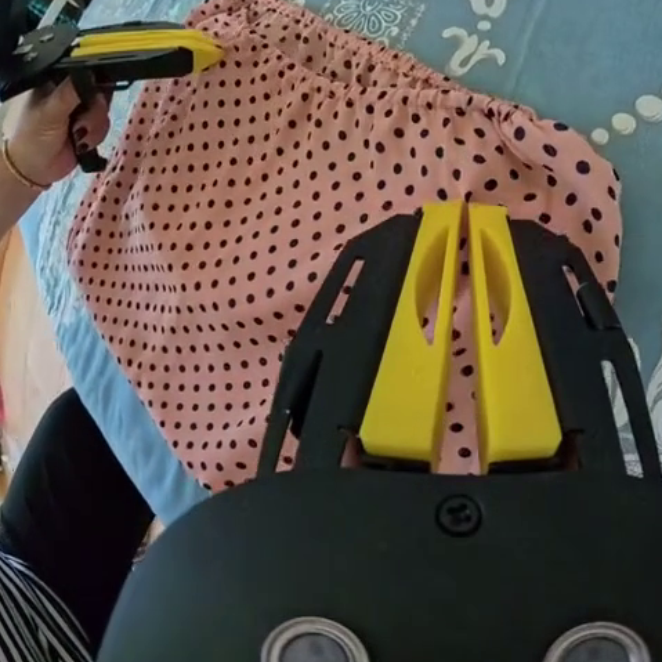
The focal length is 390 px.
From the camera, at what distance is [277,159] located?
22.6cm

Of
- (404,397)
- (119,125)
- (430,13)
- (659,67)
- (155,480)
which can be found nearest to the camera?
(404,397)

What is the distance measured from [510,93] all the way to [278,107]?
146mm

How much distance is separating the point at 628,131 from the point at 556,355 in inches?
5.78

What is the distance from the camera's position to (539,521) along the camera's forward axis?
0.156 ft

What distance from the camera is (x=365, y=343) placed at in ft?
0.27

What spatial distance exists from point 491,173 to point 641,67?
0.11 metres

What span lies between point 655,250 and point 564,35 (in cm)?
13.2

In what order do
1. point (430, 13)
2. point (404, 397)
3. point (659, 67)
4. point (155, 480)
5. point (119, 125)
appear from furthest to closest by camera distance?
1. point (119, 125)
2. point (155, 480)
3. point (430, 13)
4. point (659, 67)
5. point (404, 397)

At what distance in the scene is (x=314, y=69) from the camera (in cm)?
21.8

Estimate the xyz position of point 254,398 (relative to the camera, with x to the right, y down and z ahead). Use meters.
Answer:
(-0.045, 0.040, 0.236)

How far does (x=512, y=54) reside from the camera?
158 mm

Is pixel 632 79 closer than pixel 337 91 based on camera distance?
Yes

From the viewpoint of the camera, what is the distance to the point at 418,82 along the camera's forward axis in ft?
0.57

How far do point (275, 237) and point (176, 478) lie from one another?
0.20 metres

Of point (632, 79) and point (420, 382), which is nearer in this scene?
point (420, 382)

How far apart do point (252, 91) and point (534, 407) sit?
0.25 metres

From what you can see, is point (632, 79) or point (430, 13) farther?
point (430, 13)

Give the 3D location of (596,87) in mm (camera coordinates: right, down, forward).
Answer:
(129, -118, 133)

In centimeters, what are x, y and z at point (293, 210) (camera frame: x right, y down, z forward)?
(-2.3, -6.6, 21.6)

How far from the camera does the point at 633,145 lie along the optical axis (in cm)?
12.6

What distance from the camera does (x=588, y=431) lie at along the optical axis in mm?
58

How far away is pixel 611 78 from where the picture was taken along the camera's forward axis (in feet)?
0.42
